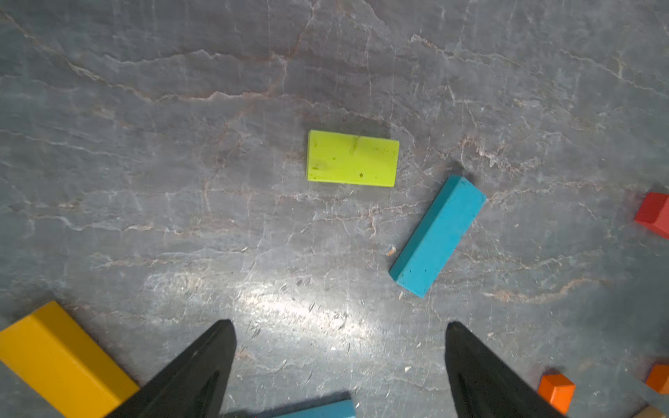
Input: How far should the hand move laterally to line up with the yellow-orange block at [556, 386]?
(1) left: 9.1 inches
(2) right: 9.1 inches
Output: (2)
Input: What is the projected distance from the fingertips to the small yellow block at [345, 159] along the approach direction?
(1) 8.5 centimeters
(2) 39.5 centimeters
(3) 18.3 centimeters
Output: (1)
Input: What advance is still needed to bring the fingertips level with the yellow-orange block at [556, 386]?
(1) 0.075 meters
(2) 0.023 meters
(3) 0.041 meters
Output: (1)
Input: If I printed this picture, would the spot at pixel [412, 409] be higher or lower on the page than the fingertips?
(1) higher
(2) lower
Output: (2)
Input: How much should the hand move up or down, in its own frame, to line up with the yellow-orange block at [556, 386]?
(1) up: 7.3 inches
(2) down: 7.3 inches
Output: (2)
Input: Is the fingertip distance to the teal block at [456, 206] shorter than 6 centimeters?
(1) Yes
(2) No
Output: (2)
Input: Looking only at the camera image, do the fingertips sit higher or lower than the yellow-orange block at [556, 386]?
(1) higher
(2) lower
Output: (1)
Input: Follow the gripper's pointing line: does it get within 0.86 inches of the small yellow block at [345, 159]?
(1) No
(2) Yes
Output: (1)
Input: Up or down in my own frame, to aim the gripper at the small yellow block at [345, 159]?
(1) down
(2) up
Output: (2)
